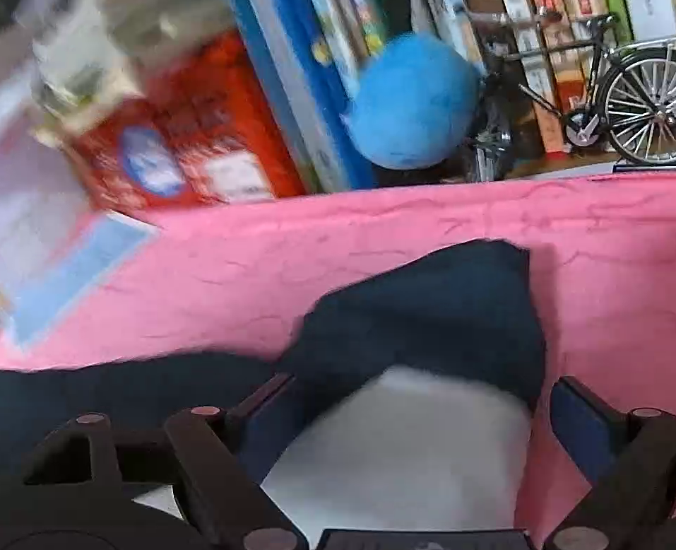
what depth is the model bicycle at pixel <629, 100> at approximately 24.0 cm
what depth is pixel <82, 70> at approximately 33.8 cm
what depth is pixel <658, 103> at approximately 23.1 cm
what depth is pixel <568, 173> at approximately 27.5 cm
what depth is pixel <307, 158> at approximately 35.4 cm
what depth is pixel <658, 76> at approximately 22.6 cm
